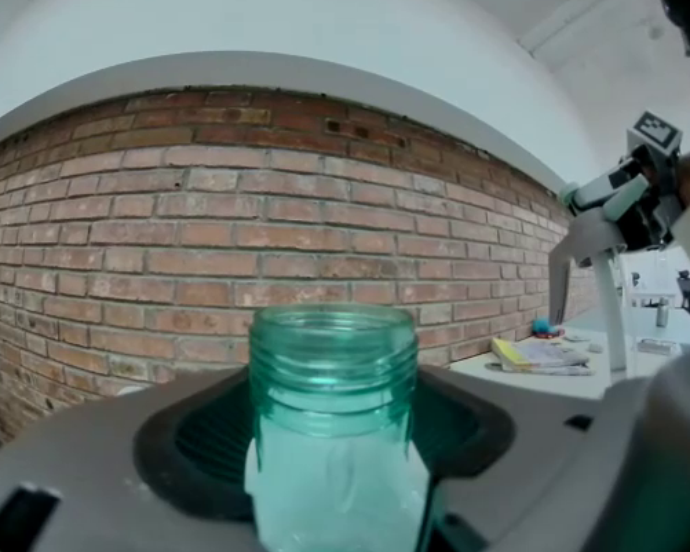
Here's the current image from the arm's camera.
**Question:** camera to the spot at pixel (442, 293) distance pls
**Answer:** Approximately 53.5 centimetres.

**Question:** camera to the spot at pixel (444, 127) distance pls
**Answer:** Approximately 48.5 centimetres.

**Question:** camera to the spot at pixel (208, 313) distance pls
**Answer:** Approximately 36.0 centimetres.

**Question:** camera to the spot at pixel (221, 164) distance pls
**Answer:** Approximately 36.6 centimetres.

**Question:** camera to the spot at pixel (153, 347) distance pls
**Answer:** Approximately 31.9 centimetres.

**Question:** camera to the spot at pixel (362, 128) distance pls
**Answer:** Approximately 46.9 centimetres.

